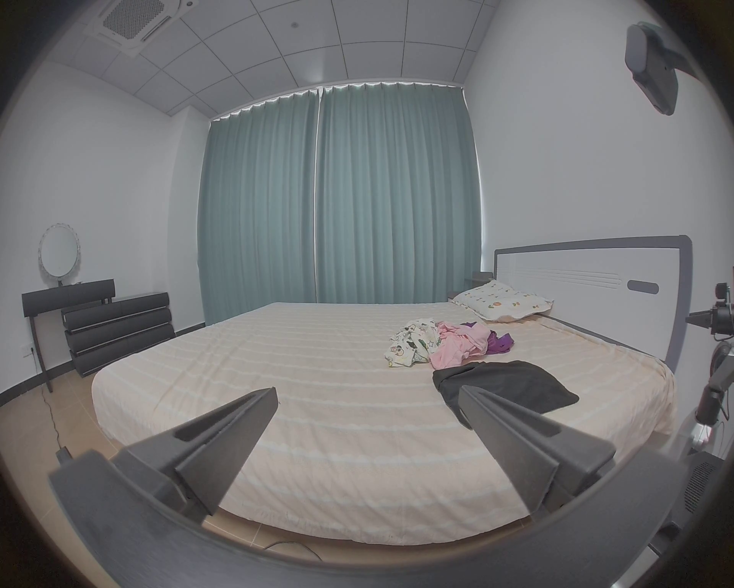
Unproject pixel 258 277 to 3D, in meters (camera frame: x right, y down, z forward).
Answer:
(-1.199, -0.187, 2.039)

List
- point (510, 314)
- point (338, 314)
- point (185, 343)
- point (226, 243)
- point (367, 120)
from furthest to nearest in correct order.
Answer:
point (226, 243) → point (367, 120) → point (338, 314) → point (510, 314) → point (185, 343)

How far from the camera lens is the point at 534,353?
579 millimetres

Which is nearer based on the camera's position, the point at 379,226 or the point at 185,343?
the point at 185,343

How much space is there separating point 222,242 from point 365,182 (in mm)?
1784

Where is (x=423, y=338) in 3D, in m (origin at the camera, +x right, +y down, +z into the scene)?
(0.197, 0.150, 0.661)

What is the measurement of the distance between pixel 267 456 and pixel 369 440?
0.183 m

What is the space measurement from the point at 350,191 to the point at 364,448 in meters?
2.039

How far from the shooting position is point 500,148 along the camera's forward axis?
124.3cm

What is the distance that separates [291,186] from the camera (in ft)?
6.139

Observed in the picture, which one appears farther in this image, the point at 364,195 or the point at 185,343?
the point at 364,195

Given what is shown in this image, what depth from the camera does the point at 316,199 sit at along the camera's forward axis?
1.882m

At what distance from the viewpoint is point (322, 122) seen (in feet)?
5.711

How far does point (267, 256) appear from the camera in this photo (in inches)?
78.61

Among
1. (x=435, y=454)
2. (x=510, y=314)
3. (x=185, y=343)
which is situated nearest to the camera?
(x=435, y=454)

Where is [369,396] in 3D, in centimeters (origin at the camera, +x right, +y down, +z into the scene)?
(0.8, 24.6, 45.1)

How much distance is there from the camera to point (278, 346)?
0.741 meters

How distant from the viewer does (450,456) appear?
0.856 feet

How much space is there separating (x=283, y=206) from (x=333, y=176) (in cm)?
61.7

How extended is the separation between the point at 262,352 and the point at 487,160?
7.522ft

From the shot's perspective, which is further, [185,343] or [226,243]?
[226,243]

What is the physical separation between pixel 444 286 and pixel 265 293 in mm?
1915

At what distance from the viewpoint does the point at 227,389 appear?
0.425 m
